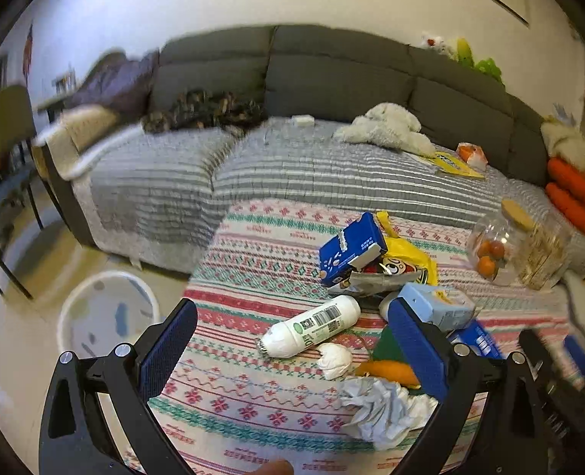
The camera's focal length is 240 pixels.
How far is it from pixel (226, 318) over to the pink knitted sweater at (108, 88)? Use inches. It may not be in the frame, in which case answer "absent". absent
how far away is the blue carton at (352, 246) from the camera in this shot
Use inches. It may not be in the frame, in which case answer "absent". 10.8
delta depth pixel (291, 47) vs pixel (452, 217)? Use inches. 11.4
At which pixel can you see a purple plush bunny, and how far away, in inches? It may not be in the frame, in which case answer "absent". absent
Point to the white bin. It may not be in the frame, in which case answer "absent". (103, 315)
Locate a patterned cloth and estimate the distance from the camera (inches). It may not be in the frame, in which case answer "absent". (233, 371), 8.1 in
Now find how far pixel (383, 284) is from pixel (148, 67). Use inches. 46.4
